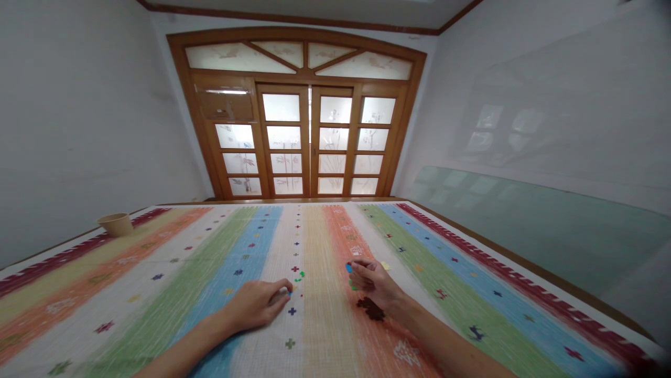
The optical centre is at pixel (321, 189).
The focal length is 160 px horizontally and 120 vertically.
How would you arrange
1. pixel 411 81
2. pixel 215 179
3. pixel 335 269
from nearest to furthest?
1. pixel 335 269
2. pixel 411 81
3. pixel 215 179

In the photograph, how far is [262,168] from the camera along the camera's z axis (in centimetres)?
227.6

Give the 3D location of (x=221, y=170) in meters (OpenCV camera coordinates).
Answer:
(-1.331, -0.336, 2.165)

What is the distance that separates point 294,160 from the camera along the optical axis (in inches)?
89.78

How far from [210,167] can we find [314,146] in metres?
1.43

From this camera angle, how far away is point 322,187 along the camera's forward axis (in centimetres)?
254.2

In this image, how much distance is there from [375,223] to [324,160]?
1.81 metres

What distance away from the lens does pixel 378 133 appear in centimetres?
216.1

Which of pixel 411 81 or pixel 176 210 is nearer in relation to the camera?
pixel 176 210

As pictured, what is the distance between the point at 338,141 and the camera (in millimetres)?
2214

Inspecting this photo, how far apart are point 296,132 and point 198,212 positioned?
172.5 centimetres

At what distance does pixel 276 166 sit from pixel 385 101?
1749 mm

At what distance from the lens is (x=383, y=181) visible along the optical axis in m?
2.56

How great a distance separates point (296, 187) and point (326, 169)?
1.961 feet

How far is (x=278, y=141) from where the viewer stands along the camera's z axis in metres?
2.09

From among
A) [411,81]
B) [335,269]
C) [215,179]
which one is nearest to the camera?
[335,269]

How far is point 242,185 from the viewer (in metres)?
2.46

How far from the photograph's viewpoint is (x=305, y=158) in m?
2.26

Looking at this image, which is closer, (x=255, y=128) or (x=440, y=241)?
(x=440, y=241)

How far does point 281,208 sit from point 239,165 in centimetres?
175.2

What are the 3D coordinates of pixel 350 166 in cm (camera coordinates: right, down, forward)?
(41.6, -43.8, 231.3)

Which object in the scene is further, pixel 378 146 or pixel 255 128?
pixel 378 146

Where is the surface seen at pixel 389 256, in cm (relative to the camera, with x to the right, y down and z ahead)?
(21.5, 27.5, 51.3)
